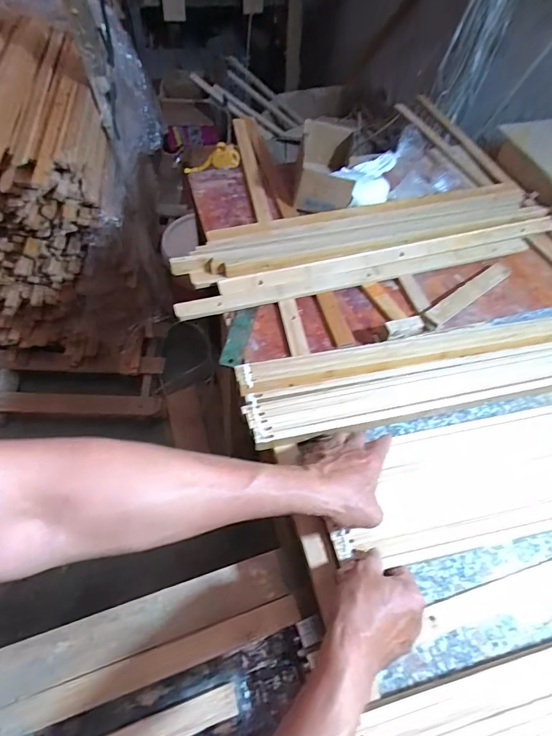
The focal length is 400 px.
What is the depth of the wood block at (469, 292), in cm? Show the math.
Edges: (424, 325), (505, 267)
Physical span ≈ 18.0 cm
Span in the image = √((505 - 424)² + (325 - 267)²) = 100 px
Depth = focal length × physical span / span in the image = 400 × 18.0 / 100 = 72.0 cm
